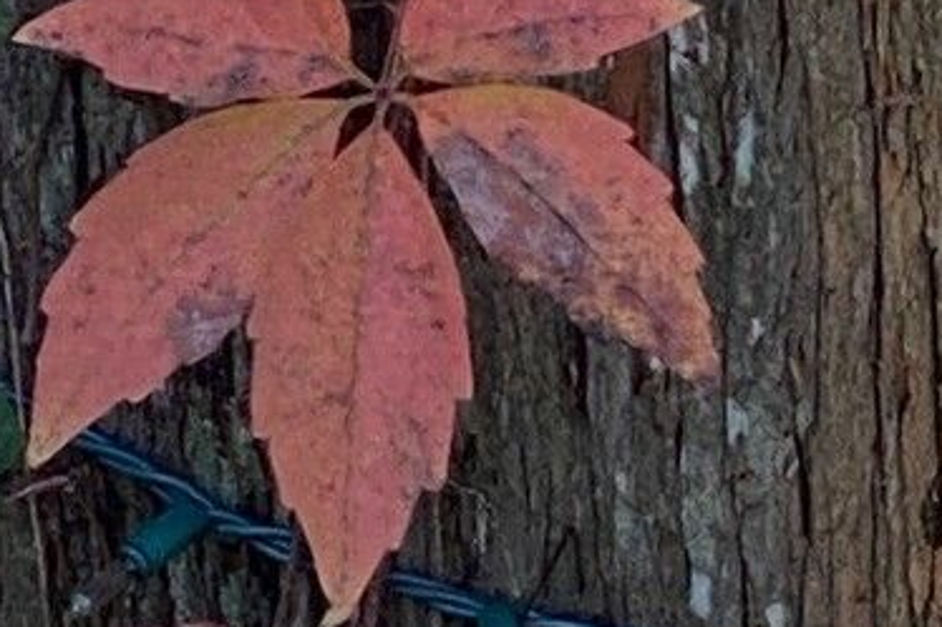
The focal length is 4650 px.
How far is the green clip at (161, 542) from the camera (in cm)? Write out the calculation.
Edge pixels: (128, 567), (200, 508)
Actual span ≈ 2.2 cm
Span in the image = sqrt((200 - 128)^2 + (567 - 508)^2) = 93 px
Distance from the camera = focal length * actual span / span in the image = 4650 * 2.2 / 93 = 110.0 cm
